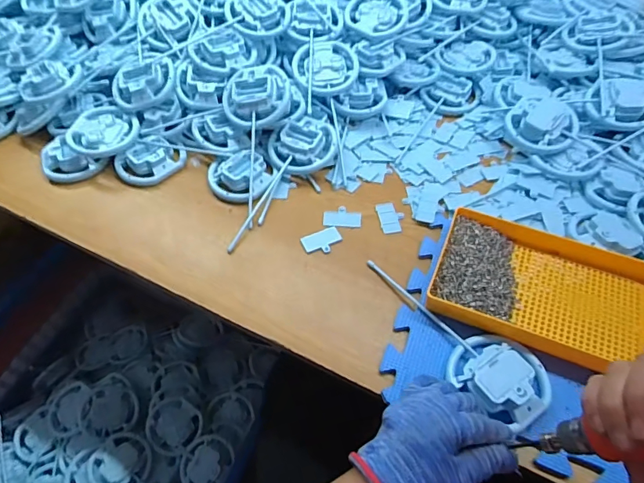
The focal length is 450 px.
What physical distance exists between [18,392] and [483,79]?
47.57 inches

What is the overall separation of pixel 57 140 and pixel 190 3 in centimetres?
31.4

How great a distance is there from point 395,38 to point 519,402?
24.04 inches

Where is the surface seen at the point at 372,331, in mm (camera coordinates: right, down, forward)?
(62, 109, 543)

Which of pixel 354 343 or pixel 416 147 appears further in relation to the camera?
pixel 416 147

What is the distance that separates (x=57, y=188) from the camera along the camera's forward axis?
0.689m

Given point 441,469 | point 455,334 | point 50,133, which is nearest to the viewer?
point 441,469

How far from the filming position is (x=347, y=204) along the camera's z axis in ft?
2.157

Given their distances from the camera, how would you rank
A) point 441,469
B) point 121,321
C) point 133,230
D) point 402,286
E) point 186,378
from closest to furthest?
1. point 441,469
2. point 402,286
3. point 133,230
4. point 186,378
5. point 121,321

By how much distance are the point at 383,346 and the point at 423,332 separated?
0.051 metres

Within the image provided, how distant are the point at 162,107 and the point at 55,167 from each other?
0.613 feet

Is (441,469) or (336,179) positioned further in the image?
(336,179)

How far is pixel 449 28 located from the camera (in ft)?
2.709

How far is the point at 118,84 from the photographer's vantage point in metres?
0.711

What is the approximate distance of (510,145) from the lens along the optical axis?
743 mm

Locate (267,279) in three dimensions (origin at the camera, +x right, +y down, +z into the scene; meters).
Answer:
(-0.071, 0.049, 0.582)

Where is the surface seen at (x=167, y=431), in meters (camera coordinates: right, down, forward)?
(-0.304, 0.373, 0.882)

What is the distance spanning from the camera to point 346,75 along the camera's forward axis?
0.727m

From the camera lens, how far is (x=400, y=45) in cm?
78.5

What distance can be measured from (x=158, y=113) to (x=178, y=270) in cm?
27.4

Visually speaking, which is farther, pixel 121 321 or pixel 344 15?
pixel 121 321

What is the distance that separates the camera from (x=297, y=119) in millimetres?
690

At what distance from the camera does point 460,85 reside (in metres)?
0.796
